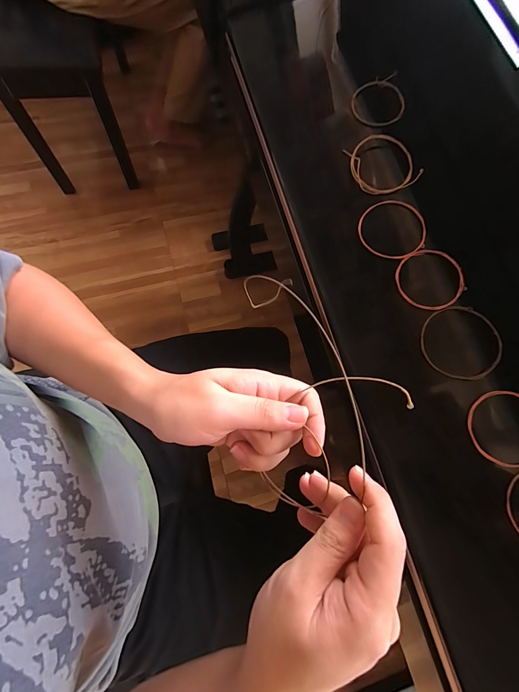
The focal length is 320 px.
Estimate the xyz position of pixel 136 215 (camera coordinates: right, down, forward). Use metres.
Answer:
(-0.487, -0.518, 1.264)

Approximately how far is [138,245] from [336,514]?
125.3 centimetres

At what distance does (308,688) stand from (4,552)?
0.610ft

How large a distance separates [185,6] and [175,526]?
4.566 ft

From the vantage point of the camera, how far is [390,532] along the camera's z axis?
0.527ft

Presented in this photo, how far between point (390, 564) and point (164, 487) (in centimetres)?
35.7

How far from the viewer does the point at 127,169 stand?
134.4cm

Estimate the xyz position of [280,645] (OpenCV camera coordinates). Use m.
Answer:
(0.011, 0.153, 0.163)

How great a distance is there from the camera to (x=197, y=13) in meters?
0.984

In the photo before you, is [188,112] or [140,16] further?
[188,112]

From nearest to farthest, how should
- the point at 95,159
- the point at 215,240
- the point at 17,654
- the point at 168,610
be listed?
the point at 17,654, the point at 168,610, the point at 215,240, the point at 95,159

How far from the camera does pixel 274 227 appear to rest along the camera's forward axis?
1.242 metres

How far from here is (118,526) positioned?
31.2cm

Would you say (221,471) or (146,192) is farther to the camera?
(146,192)

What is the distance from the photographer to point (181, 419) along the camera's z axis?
7.64 inches

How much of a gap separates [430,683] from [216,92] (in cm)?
220.8

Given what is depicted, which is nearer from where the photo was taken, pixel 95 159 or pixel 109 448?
pixel 109 448

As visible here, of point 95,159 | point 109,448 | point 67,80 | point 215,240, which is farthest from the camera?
point 95,159

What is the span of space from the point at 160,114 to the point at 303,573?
1603mm

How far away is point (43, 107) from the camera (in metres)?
1.400

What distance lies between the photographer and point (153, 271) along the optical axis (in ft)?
3.924

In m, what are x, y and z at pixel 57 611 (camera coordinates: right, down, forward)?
(-0.136, 0.178, 0.214)

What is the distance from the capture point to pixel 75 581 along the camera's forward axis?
9.58 inches
